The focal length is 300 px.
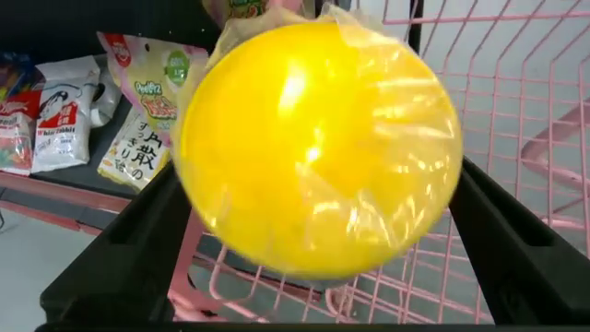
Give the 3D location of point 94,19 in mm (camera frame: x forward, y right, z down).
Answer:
(561, -370, -274)

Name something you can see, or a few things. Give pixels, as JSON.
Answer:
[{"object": "lid", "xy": [318, 148]}]

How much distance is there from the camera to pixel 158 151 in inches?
18.67

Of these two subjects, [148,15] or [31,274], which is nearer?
[148,15]

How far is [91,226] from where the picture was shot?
1013 millimetres

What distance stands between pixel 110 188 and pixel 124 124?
4.32 inches

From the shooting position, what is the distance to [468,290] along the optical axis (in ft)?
2.48

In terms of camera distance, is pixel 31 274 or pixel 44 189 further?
pixel 31 274

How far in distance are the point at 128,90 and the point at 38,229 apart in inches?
47.18

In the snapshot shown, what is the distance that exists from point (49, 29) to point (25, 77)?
140 mm

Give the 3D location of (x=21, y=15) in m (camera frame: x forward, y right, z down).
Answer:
(0.610, -0.546, -0.306)

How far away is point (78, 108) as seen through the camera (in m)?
0.54

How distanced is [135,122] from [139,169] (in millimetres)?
89

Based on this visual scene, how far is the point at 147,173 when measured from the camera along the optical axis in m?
0.47

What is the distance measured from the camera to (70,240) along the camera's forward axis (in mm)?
1115

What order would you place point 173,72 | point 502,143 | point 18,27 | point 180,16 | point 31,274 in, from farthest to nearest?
1. point 31,274
2. point 502,143
3. point 18,27
4. point 180,16
5. point 173,72

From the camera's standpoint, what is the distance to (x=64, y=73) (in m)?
0.58

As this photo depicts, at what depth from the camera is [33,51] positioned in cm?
72.2
